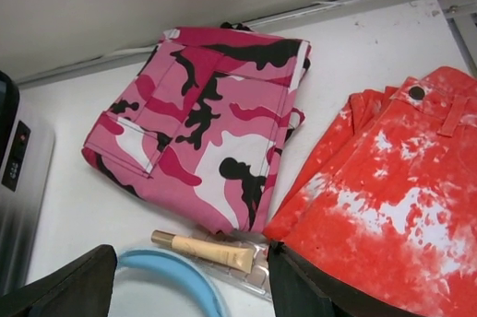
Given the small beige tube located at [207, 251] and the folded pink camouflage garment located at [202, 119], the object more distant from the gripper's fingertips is the folded pink camouflage garment.
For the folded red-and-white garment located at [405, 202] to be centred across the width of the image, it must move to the left.
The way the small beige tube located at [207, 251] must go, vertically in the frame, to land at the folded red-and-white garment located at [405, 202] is up.
